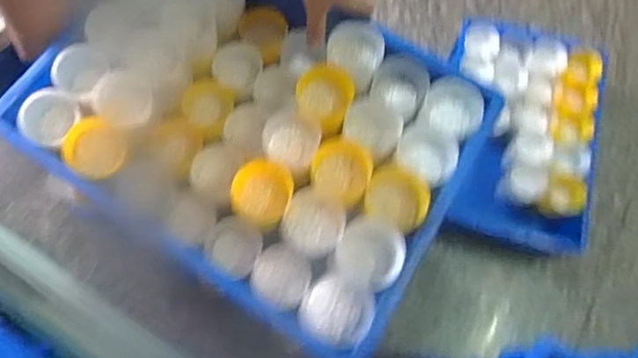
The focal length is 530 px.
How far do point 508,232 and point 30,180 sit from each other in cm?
89.5

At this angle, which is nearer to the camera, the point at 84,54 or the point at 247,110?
the point at 84,54

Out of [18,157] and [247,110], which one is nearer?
[247,110]

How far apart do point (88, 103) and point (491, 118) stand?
0.44 m

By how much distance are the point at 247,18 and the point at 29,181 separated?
2.014ft

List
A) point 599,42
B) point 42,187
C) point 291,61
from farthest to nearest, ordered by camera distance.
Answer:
point 599,42, point 42,187, point 291,61

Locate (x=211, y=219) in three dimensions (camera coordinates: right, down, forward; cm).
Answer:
(-12.4, 4.5, 60.0)

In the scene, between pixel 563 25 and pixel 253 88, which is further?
pixel 563 25

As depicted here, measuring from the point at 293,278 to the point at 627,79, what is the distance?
878 mm

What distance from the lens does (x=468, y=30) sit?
1.03m

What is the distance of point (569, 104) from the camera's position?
1.01 m

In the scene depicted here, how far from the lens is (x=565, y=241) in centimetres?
94.3

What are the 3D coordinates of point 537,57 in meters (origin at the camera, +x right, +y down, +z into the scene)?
(0.410, -0.234, 1.051)

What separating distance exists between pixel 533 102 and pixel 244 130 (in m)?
0.61

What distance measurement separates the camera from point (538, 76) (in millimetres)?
1031

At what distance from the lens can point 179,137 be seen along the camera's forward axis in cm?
63.7

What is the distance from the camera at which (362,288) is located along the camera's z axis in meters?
0.56

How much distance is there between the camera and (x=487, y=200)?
39.68 inches

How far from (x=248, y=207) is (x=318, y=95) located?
0.493 ft

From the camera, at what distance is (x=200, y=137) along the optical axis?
63.7 cm

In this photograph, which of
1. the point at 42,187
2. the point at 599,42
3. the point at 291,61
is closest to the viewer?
the point at 291,61

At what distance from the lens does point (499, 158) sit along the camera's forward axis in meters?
1.00

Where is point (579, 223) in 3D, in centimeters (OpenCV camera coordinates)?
(42.2, 7.0, 94.2)
